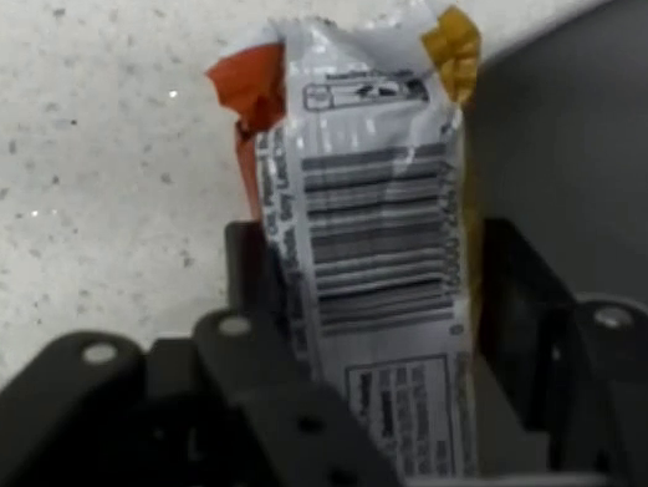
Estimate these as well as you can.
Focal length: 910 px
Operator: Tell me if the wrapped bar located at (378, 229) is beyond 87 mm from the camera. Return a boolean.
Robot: true
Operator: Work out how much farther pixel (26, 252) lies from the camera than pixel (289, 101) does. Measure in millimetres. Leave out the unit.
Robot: 52
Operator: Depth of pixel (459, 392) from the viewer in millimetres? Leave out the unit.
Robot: 164
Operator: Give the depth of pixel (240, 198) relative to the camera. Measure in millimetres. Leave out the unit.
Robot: 203
